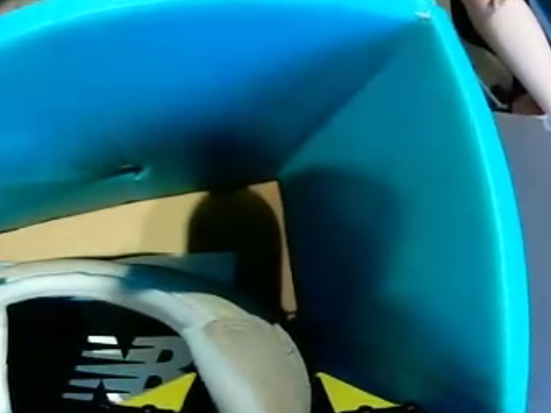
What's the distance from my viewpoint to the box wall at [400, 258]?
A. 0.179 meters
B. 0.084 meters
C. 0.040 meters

B

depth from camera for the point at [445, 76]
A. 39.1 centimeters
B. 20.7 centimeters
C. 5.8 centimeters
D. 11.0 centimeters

C

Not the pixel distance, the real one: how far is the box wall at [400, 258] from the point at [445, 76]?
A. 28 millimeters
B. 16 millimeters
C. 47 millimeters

C

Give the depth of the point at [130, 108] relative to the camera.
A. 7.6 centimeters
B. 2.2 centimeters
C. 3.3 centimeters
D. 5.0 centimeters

A

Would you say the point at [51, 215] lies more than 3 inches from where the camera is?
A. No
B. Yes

B

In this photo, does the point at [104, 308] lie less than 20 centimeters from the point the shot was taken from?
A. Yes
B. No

A

